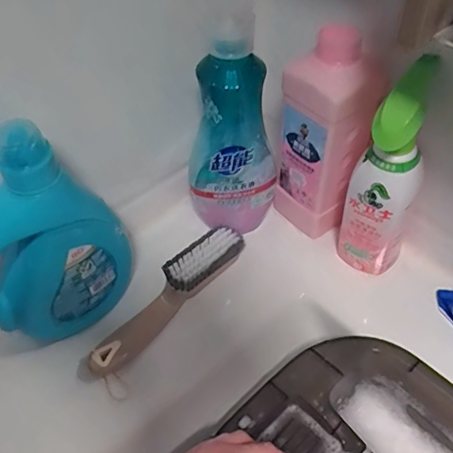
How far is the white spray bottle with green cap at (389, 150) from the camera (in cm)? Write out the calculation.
Edge pixels: (425, 53), (359, 270)
True span: about 22.2 cm
Span in pixels = sqrt((425 - 359)^2 + (270 - 53)^2) = 227 px
Focal length: about 480 px
Depth = focal length * true span / span in pixels = 480 * 22.2 / 227 = 46.9 cm
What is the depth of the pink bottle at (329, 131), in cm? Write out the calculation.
Edge pixels: (357, 28), (293, 225)
True span: about 22.1 cm
Span in pixels = sqrt((357 - 293)^2 + (225 - 28)^2) = 207 px
Depth = focal length * true span / span in pixels = 480 * 22.1 / 207 = 51.2 cm
